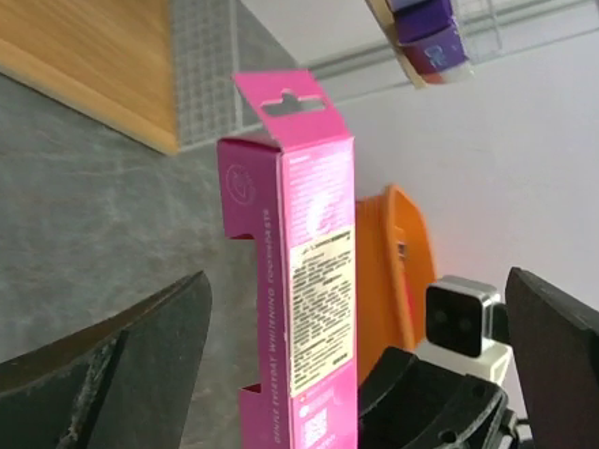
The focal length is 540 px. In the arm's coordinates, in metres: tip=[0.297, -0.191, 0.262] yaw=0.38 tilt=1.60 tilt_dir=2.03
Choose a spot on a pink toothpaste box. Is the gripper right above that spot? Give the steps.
Pink toothpaste box: at (287, 170)
Where the gripper would land: left of the image
Gap right in the image ~ -0.022 m (measured in the arm's xy plane; from this camera angle, the point appears right of the landing spot)
Gap up in the image ~ 0.030 m
Image right, in the arm's axes = (cos(yaw), sin(yaw)) = (cos(0.38), sin(0.38)) = (0.929, 0.371)
Image up, in the arm's axes = (-sin(yaw), cos(yaw)) = (-0.371, 0.929)
Move = gap right * image right + gap up * image up = -0.022 * (0.929, 0.371) + 0.030 * (-0.371, 0.929) = (-0.032, 0.020) m
Goal = tip + move = (0.297, -0.191) + (-0.032, 0.020) = (0.265, -0.171) m
Distance to move = sqrt((-0.032)**2 + 0.020**2) = 0.038 m
Lined up (within 0.02 m)? 0.038 >= 0.02, so no
